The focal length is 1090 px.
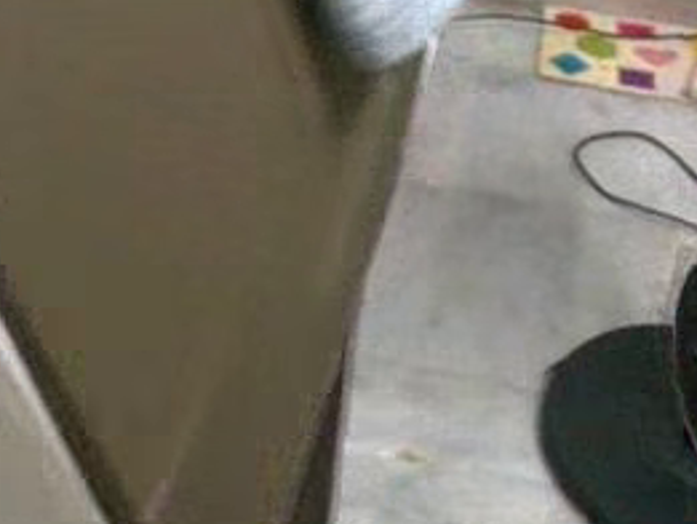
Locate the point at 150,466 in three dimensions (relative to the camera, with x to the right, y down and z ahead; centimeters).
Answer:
(-4.3, 4.4, 23.3)

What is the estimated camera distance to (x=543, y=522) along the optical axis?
3.219 feet

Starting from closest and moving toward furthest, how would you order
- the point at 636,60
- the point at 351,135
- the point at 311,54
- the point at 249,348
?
the point at 249,348, the point at 311,54, the point at 351,135, the point at 636,60

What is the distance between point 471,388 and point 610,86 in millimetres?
573

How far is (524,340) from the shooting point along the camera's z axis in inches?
44.73

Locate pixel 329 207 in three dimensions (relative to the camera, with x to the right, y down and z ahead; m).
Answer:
(-0.006, -0.017, 0.337)

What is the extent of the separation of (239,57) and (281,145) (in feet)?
0.115

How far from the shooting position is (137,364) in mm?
228

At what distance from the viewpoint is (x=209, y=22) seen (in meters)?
0.254

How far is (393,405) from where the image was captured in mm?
1058

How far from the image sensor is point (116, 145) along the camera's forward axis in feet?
0.716

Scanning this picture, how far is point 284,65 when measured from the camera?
29.6 cm

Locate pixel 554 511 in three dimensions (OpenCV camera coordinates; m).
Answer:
(0.181, 0.222, 0.989)

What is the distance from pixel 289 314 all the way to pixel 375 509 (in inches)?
27.31

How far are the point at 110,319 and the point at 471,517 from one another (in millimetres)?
806

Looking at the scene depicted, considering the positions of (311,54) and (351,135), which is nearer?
(311,54)

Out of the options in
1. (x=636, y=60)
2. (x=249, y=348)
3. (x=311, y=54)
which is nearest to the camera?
(x=249, y=348)

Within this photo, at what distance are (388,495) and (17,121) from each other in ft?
2.738

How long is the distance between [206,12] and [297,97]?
59 mm

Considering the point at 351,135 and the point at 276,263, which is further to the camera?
the point at 351,135

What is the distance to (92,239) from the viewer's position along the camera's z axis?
0.688 ft

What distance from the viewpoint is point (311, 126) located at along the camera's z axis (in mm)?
318
